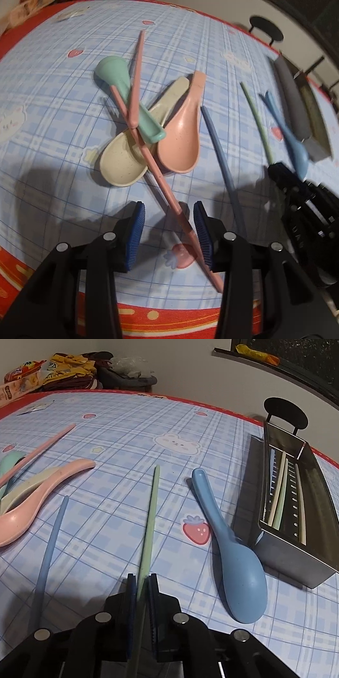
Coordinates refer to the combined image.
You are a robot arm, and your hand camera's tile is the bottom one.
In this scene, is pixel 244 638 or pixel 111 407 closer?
pixel 244 638

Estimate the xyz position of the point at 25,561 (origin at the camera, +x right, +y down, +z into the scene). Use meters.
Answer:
(-0.113, 0.040, 0.122)

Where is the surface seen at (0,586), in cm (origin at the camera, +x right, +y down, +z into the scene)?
(-12.8, 5.8, 10.2)

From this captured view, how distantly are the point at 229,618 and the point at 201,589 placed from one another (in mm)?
30

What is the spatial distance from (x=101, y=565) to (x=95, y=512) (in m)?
0.053

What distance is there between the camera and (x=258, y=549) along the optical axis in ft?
0.462

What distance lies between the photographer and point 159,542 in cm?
15.3

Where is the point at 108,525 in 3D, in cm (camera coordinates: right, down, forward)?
(-5.1, 1.4, 15.8)

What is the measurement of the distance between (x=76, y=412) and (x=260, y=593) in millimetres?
435

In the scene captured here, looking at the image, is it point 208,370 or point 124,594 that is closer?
point 124,594

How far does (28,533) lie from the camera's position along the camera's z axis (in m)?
0.140

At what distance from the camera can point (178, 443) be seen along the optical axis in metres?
0.273

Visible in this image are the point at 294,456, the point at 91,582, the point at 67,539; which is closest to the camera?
the point at 91,582

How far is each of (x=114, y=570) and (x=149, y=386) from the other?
119.3cm

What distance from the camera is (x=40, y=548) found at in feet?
0.434

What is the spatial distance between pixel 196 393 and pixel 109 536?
1181 mm

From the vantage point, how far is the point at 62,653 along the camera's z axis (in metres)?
0.054

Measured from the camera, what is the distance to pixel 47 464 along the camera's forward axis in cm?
21.1

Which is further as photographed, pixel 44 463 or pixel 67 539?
pixel 44 463

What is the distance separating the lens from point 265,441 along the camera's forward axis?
23.4 cm

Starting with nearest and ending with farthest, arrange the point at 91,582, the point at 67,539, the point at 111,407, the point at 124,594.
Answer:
1. the point at 124,594
2. the point at 91,582
3. the point at 67,539
4. the point at 111,407

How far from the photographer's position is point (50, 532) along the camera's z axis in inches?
5.69

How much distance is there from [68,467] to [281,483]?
0.846 ft
